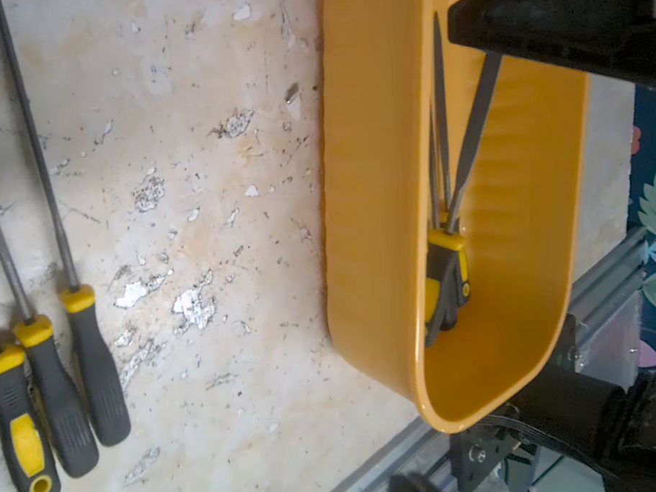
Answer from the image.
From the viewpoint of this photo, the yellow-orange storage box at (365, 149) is 236 mm away.
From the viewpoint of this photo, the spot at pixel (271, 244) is 247 mm away.
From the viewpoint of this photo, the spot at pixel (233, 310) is 235 mm away.
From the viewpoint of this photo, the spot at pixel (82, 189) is 169 mm away.
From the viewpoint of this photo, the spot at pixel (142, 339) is 199 mm away.
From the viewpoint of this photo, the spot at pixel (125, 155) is 180 mm away.
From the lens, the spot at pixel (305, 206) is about 262 mm away.
